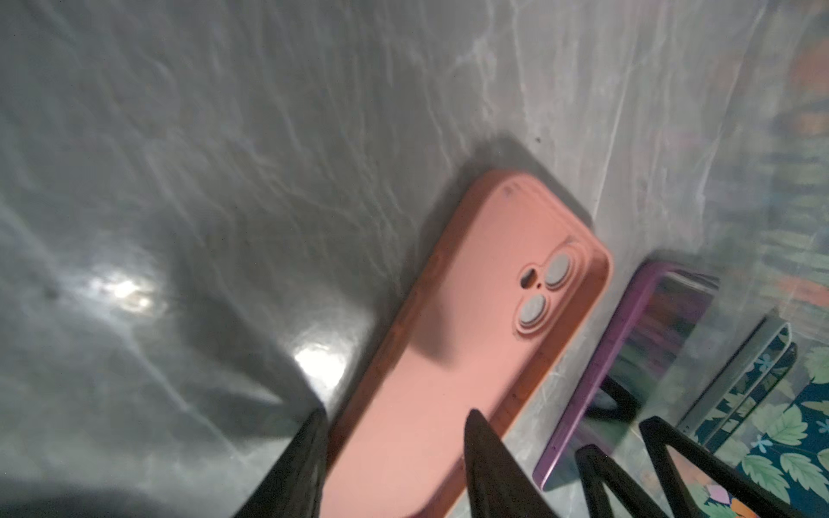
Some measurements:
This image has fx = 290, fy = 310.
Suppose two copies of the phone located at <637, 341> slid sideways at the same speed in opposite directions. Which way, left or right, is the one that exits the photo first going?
right
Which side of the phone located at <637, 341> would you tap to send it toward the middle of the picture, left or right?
right
